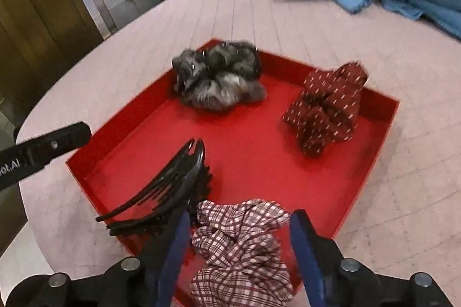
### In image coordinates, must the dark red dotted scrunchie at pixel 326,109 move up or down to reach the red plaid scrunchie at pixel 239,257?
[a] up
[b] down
b

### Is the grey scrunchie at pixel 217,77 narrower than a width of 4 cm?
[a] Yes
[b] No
b

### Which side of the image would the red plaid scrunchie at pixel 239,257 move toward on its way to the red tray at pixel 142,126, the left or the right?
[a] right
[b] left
b

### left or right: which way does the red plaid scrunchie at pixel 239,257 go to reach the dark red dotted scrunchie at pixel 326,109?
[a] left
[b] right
b

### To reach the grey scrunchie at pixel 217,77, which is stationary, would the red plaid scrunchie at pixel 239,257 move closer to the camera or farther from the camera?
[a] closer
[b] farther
b

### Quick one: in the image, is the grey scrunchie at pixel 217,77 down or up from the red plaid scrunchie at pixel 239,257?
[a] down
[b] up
b

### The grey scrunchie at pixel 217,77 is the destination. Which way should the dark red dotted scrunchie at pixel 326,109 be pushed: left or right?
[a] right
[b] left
b

